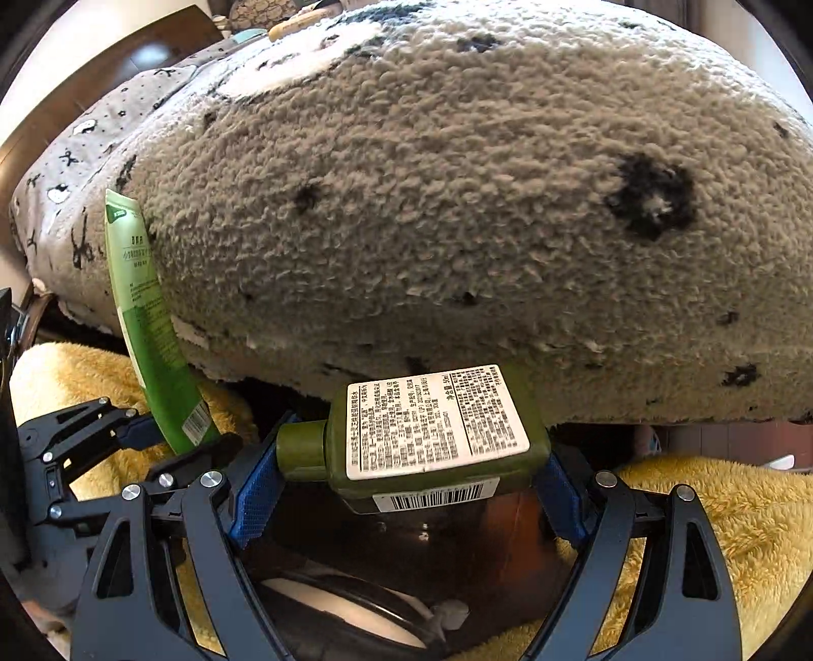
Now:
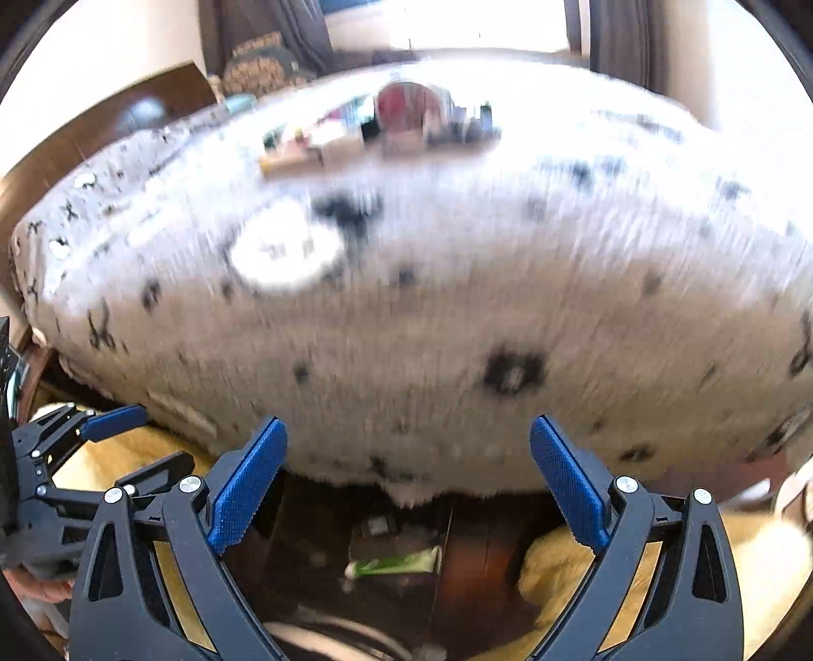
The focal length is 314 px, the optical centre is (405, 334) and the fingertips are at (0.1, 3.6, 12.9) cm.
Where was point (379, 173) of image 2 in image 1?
out of view
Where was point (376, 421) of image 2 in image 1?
[431, 278]
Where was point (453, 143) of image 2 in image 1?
out of view
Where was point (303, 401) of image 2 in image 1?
[308, 252]
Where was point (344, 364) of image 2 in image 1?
[381, 171]
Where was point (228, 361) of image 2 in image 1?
[202, 213]
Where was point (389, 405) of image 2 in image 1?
[456, 243]
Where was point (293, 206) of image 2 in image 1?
[310, 31]
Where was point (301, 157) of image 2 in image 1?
[319, 15]
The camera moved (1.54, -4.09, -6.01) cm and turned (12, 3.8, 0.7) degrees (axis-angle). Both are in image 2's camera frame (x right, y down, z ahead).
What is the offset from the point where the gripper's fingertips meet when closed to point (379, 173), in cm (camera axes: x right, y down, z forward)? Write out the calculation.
Match in image 1: out of view, so can't triangulate
Estimated depth ≈ 17.5 cm
Right of the camera ≈ -1.6 cm
Down from the camera ≈ -10.0 cm
From the fingertips = (right, down, depth) - fingertips = (-1.6, -10.0, 17.5) - (0.1, 3.6, 12.9) = (-1.7, -13.6, 4.6) cm
Between the fingers? no
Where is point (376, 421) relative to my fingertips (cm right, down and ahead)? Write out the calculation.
Match in image 1: (431, 278)
Lens distortion: small
Corrected for the turn = (431, 278) rotated by (-12, -3.8, -0.7) degrees = (410, 344)
Shift in y = 344 - 421 = -77 px
Pixels from centre = 344 - 334 = 10 px
Depth = (focal length · move down - pixels from centre · move ahead) / shift = (314 · (-4.09) - 10 · (-6.01)) / (-77) = (-1284.26 - (-60.1)) / (-77) = -1224.16 / (-77) = 15.9 cm
Right of the camera = (x - centre x) · depth / focal length = (376 - 405) · 15.9 / 314 = -1.5 cm
Down from the camera = (y - centre y) · depth / focal length = (421 - 334) · 15.9 / 314 = 4.4 cm
From the fingertips = (right, down, depth) - fingertips = (-1.5, 4.4, 15.9) - (0.1, 3.6, 12.9) = (-1.6, 0.8, 3.0) cm
Between the fingers? no
